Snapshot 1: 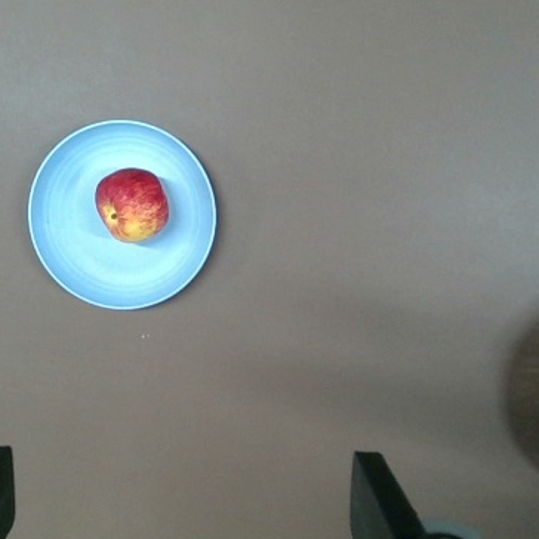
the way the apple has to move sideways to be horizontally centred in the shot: right.
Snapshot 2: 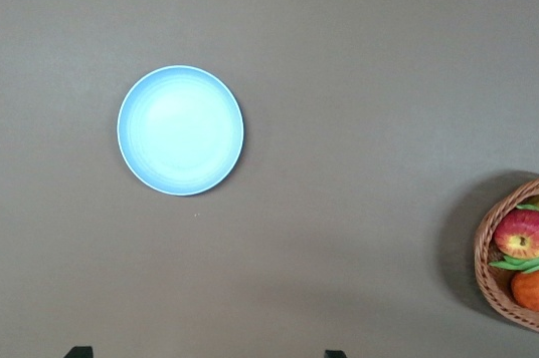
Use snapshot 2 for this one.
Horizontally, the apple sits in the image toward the right.
